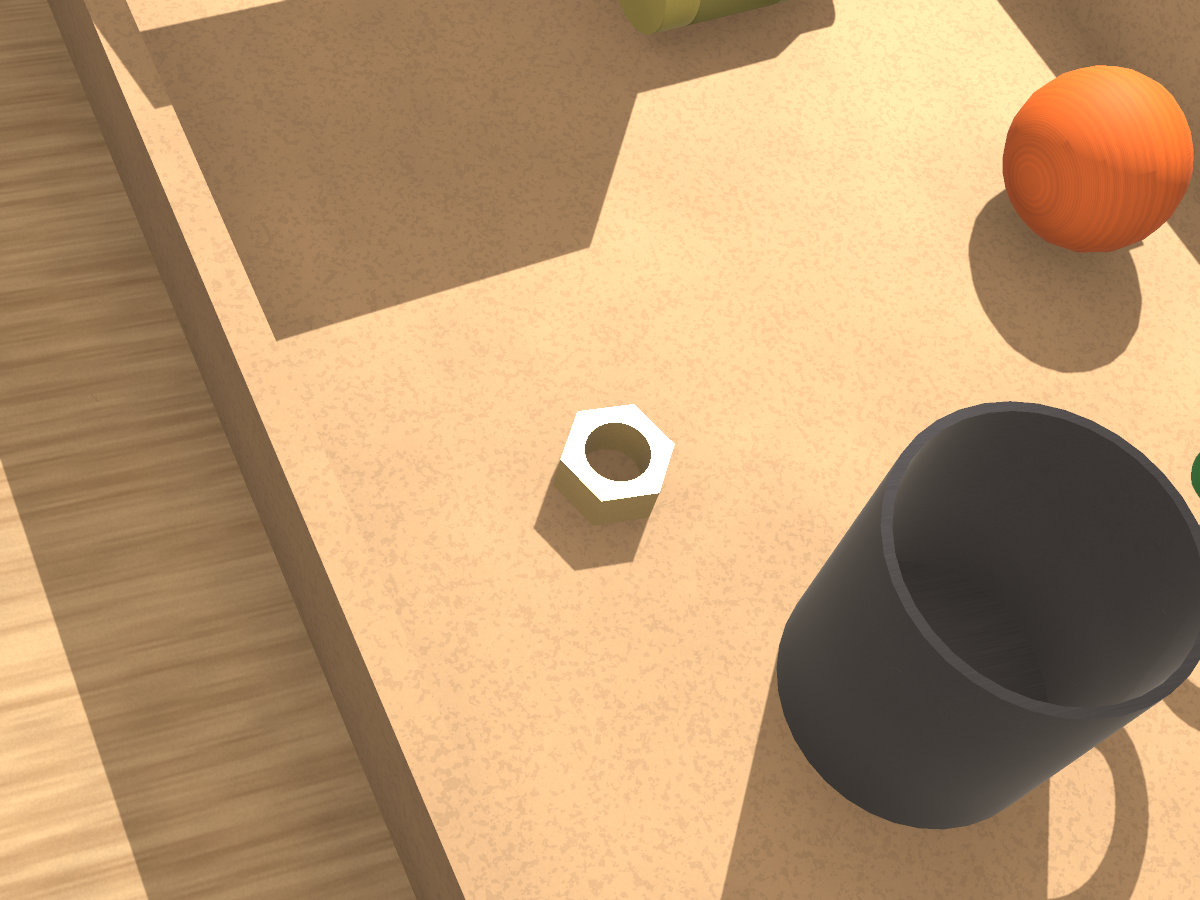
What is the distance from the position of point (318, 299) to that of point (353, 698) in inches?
6.04

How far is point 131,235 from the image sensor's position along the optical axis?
0.487m

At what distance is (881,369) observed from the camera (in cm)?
50.7

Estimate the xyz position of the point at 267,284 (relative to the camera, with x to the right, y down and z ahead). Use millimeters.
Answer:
(-110, -55, 483)

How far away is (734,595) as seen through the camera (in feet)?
1.492

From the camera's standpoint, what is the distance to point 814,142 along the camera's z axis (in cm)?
55.4

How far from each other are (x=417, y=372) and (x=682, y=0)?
0.179 metres

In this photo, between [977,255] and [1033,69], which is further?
[1033,69]

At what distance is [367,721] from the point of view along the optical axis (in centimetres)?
37.6

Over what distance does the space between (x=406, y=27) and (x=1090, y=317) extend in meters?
0.274

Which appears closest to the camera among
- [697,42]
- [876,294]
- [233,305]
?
[233,305]

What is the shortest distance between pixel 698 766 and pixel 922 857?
6.9 cm

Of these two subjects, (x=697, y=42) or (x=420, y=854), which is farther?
(x=697, y=42)

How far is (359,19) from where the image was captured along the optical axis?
547 millimetres

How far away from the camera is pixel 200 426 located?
45.7 cm

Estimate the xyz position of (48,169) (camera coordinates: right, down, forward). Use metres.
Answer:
(-0.186, -0.095, 0.495)

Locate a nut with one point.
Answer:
[625, 439]

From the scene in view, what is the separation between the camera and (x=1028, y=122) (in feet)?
1.688
